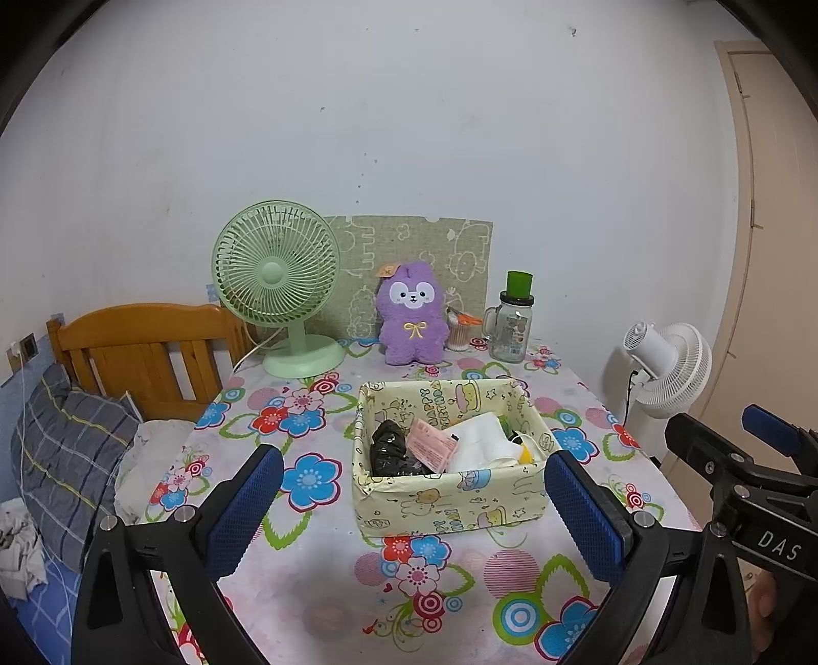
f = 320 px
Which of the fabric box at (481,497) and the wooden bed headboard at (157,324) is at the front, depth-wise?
the fabric box
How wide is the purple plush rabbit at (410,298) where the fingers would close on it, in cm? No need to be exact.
roughly 12 cm
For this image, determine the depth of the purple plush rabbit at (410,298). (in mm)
roughly 618 mm
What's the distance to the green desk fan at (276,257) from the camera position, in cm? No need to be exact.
roughly 43 cm
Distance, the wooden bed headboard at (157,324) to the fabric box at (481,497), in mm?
roughly 849 mm
